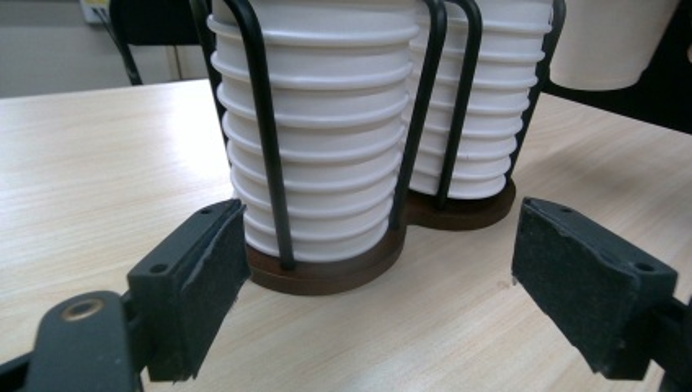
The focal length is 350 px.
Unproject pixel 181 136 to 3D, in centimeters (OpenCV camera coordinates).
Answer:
(-14.5, -5.3, 31.4)

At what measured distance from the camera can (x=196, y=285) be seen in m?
0.070

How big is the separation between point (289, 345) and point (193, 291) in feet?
0.292

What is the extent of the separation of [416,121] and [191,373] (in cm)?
13.5

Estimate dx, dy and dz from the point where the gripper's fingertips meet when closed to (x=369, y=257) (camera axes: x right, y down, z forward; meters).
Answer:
(0.002, 0.024, 0.066)

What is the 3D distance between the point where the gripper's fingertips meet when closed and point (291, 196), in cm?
5.2

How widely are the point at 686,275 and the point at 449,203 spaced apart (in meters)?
0.132

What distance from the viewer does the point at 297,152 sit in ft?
0.456

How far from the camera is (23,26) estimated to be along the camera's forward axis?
1.077 metres

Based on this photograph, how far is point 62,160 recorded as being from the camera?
26.3 cm

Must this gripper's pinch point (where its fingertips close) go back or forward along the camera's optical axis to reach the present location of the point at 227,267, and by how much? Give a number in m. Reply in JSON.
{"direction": "back", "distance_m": 0.027}

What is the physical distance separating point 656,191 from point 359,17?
0.941 feet

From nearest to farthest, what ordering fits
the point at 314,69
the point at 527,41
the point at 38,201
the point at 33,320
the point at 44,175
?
the point at 314,69, the point at 33,320, the point at 527,41, the point at 38,201, the point at 44,175

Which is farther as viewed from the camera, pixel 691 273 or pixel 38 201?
pixel 38 201

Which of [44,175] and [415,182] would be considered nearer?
[415,182]

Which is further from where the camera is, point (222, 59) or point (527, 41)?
point (527, 41)

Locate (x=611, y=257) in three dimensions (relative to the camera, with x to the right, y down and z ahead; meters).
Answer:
(0.052, 0.012, 0.068)

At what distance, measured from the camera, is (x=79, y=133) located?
12.06 inches

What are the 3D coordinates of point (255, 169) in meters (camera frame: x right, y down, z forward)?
(-0.038, -0.011, 0.151)

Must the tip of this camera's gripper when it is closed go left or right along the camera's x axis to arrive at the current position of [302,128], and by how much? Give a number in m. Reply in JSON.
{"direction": "left", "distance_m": 0.026}

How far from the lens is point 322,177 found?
14.6 cm

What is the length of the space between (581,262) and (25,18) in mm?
1527

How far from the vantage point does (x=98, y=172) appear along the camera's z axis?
25.3cm

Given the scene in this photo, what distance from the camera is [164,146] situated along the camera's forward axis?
29.5 cm

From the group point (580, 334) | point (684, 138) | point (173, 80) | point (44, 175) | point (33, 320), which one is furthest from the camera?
point (173, 80)

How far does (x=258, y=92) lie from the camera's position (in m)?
0.121
